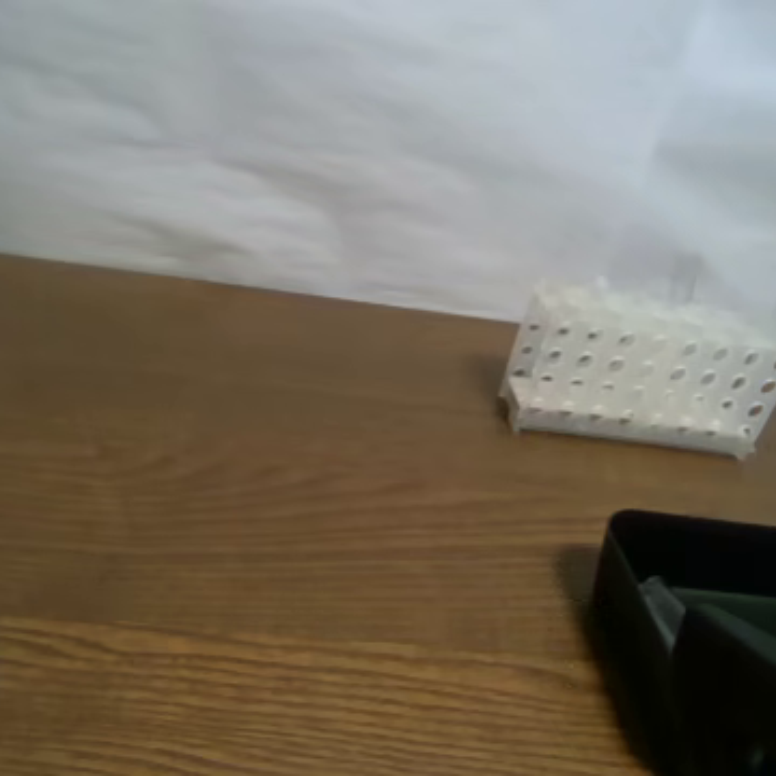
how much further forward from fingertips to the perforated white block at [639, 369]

36.0cm

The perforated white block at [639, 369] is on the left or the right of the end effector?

right

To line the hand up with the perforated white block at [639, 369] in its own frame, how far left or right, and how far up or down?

right by 19.9cm; down by 12.0cm

